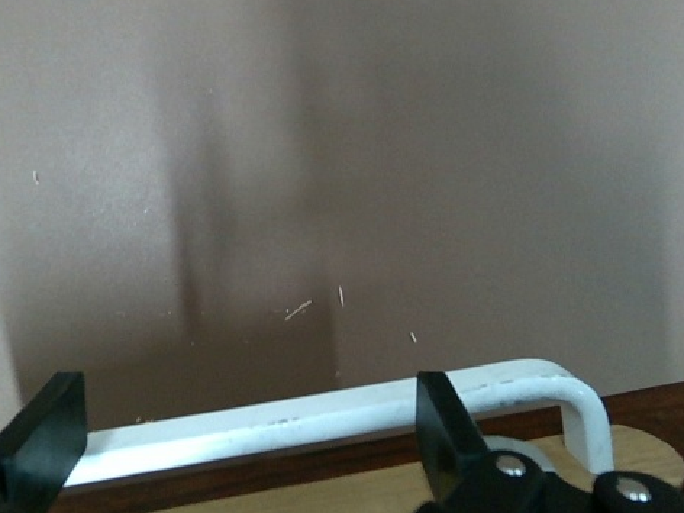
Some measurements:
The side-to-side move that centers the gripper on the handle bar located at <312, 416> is 0.017 m right.
